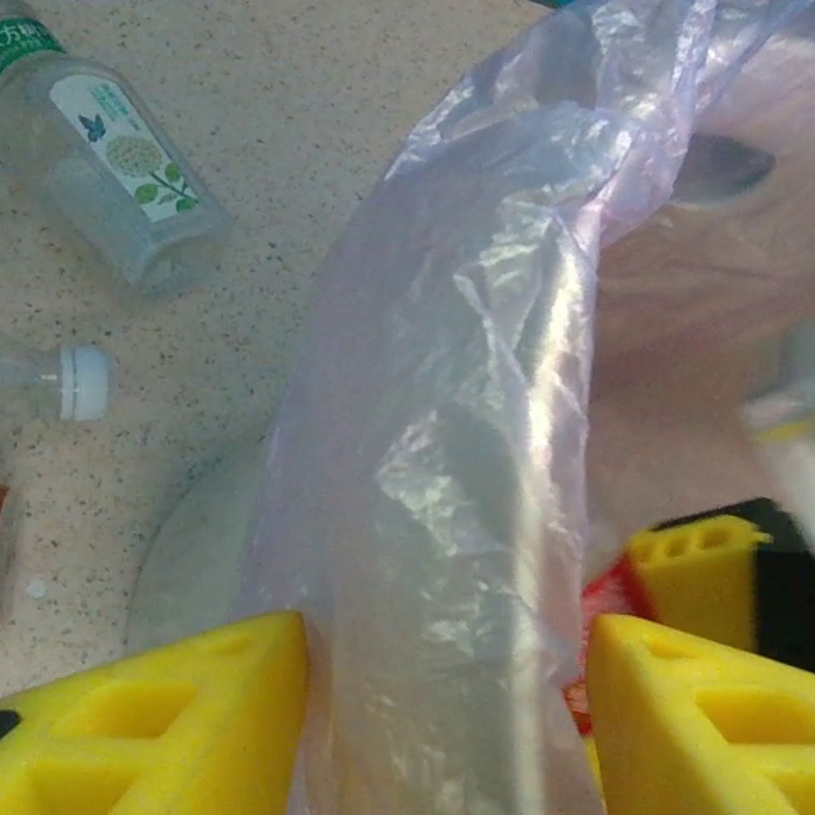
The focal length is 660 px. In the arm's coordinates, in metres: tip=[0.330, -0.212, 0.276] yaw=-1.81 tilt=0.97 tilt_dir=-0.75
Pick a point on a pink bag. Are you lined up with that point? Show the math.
Pink bag: at (454, 425)
Going straight down, the gripper lands at: (108, 635)
Error right in the image ~ -0.021 m, ignoring height (the point only appears right of the landing spot because of the viewpoint)
Error up in the image ~ 0.020 m
Image right, in the arm's axes = (cos(yaw), sin(yaw)) = (cos(-1.81), sin(-1.81)) = (-0.237, -0.972)
Image up, in the arm's axes = (-sin(yaw), cos(yaw)) = (0.972, -0.237)
Move = error right * image right + error up * image up = -0.021 * (-0.237, -0.972) + 0.020 * (0.972, -0.237) = (0.024, 0.016) m
Target = tip + move = (0.330, -0.212) + (0.024, 0.016) = (0.354, -0.196) m
Distance to move = sqrt(0.024**2 + 0.016**2) = 0.029 m
Lined up (within 0.02 m)? 0.029 >= 0.02, so no
